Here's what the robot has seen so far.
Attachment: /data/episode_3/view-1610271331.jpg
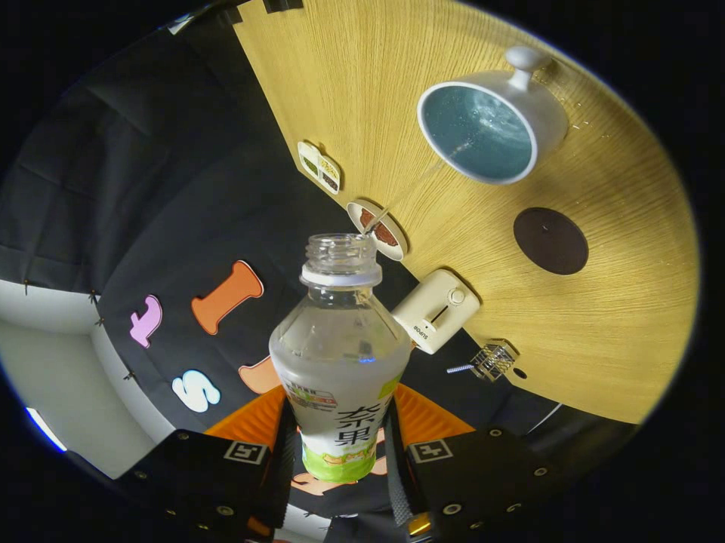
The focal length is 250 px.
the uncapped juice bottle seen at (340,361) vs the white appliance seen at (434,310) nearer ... the uncapped juice bottle
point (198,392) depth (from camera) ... 700 millimetres
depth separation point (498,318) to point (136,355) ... 227 millimetres
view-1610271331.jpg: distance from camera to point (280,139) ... 893 millimetres
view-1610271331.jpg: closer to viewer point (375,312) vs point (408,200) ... point (375,312)
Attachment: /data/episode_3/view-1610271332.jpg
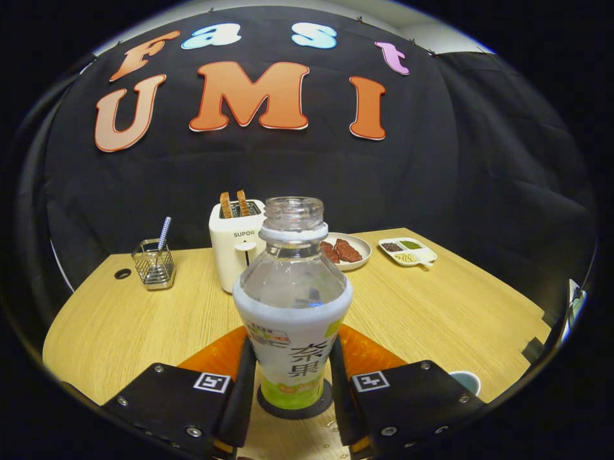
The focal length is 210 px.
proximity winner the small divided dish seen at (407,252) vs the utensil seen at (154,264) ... the utensil
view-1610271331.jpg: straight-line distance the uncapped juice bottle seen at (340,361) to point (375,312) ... 27 millimetres
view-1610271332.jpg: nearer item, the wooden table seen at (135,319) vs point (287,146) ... the wooden table seen at (135,319)
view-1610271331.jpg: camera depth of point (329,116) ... 396 millimetres
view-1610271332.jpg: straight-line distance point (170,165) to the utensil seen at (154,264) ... 334 millimetres
